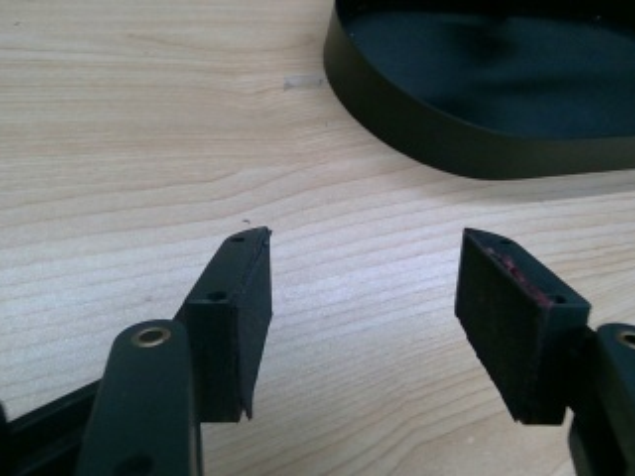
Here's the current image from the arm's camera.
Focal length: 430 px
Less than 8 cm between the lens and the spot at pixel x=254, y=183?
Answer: no
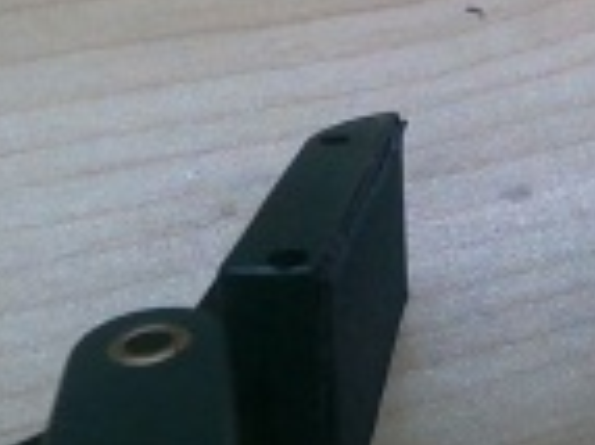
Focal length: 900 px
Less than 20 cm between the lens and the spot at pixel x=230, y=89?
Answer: yes
